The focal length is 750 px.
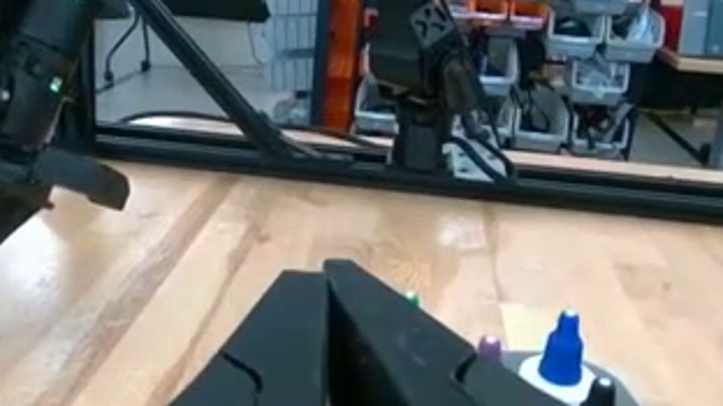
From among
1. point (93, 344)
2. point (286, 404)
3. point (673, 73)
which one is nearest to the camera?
point (286, 404)

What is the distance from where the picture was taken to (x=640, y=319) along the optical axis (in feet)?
1.81

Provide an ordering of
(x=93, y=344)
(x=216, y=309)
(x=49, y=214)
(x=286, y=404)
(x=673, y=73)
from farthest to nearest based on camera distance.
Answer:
1. (x=673, y=73)
2. (x=49, y=214)
3. (x=216, y=309)
4. (x=93, y=344)
5. (x=286, y=404)

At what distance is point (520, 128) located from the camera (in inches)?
90.35

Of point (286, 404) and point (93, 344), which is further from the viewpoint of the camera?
point (93, 344)

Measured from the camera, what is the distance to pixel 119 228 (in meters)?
0.60

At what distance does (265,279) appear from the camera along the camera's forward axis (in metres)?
0.55

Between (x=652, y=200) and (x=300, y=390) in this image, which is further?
(x=652, y=200)

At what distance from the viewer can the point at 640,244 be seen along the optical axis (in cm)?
68.1

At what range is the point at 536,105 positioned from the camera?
2.29 m

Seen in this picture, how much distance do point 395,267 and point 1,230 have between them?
0.948ft

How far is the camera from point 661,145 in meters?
3.52

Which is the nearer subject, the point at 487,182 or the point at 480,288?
the point at 480,288

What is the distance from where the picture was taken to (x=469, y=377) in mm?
73

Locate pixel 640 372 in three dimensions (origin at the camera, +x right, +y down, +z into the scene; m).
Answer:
(0.165, 0.101, 0.488)

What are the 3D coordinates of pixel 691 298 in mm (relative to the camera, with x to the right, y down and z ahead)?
(235, 67, 589)

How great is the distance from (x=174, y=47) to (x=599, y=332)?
44.6 cm

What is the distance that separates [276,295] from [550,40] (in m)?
2.18

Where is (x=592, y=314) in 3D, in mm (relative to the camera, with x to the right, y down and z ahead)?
(155, 75, 553)

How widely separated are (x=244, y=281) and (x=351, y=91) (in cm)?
215.4

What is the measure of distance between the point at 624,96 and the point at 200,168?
1701 millimetres

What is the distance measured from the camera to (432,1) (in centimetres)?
69.9

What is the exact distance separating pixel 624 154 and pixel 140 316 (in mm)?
2001
